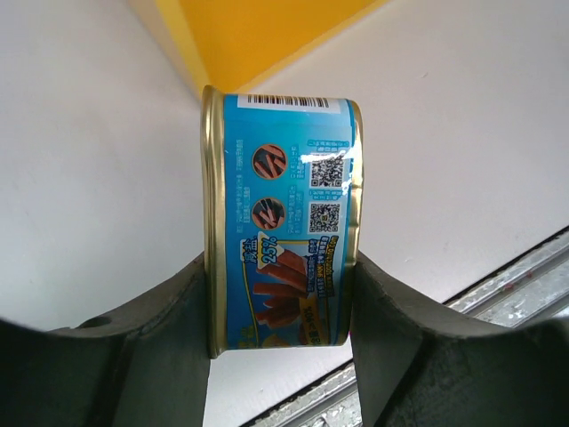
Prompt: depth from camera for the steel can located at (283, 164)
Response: 10.7 centimeters

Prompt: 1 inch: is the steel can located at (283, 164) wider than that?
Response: yes

